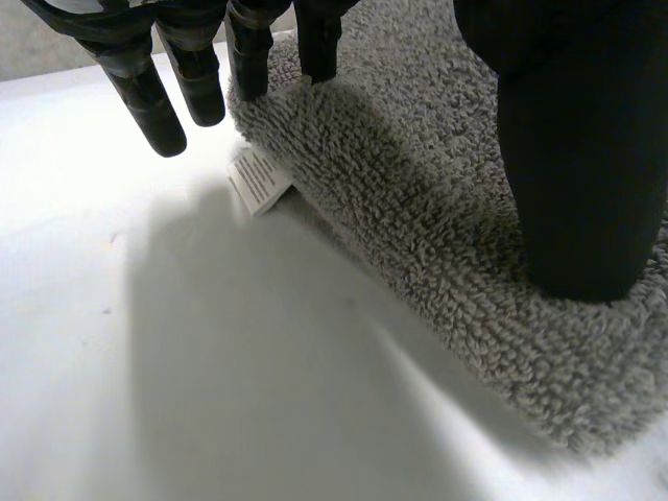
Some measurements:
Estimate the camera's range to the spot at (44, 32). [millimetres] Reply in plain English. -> It's 527mm away.
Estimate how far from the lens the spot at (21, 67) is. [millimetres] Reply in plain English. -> Around 537mm.
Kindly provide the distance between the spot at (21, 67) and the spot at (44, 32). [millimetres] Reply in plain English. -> Approximately 56mm.
